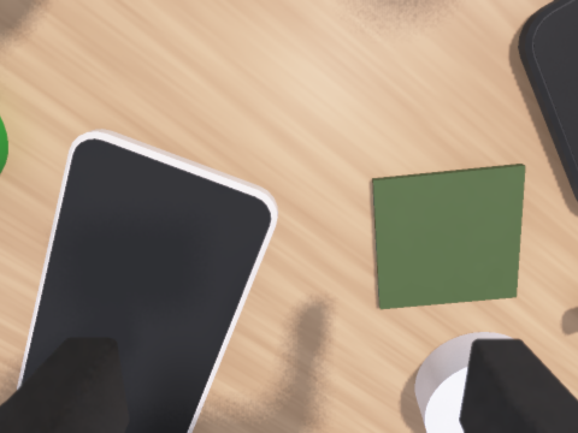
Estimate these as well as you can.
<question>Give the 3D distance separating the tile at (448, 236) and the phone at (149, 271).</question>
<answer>11.1 centimeters</answer>
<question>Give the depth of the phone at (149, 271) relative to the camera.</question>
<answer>17.3 centimeters</answer>
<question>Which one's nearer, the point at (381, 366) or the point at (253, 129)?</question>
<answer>the point at (253, 129)</answer>
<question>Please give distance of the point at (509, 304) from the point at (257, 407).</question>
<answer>11.5 centimeters</answer>
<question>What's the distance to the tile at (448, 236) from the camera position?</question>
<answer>17.0 centimeters</answer>
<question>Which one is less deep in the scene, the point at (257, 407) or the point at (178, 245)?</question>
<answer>the point at (178, 245)</answer>
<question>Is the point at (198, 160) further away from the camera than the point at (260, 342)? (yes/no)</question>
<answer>no</answer>
